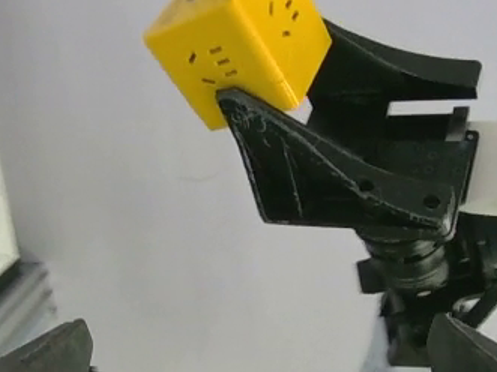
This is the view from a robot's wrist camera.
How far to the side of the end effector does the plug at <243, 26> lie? Left 0.006 meters.
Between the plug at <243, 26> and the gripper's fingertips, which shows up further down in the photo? The gripper's fingertips.
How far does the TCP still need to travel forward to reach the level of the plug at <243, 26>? 0.151 meters.
